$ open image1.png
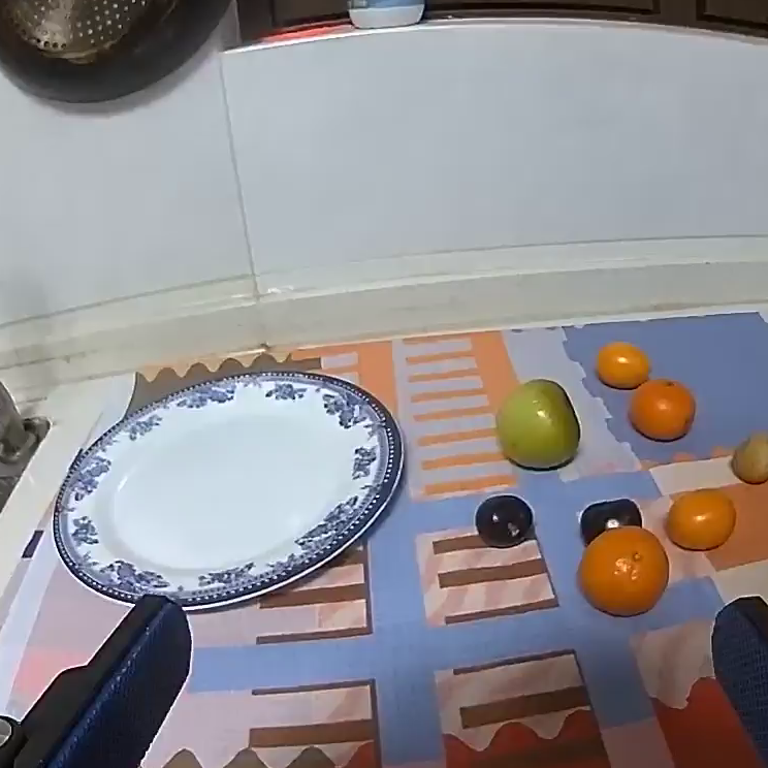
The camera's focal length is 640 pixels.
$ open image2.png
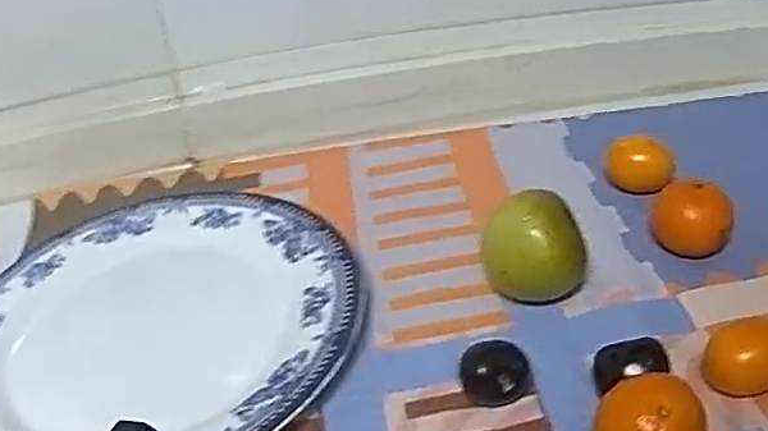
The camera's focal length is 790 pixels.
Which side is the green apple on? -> right
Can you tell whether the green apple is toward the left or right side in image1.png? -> right
